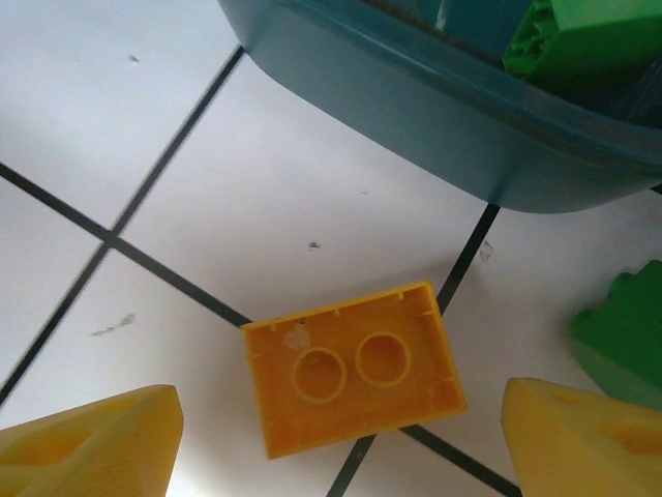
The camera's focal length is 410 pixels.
Input: Determine whether the orange-yellow brick at <352, 368> is narrower than 20 mm.
Output: Nope
Input: How far does the camera sit from the orange-yellow brick at <352, 368>? A rough figure will do.
Output: 100 mm
Input: What's the overall length of the orange-yellow brick at <352, 368>? A rough figure will do.
Output: 47 mm
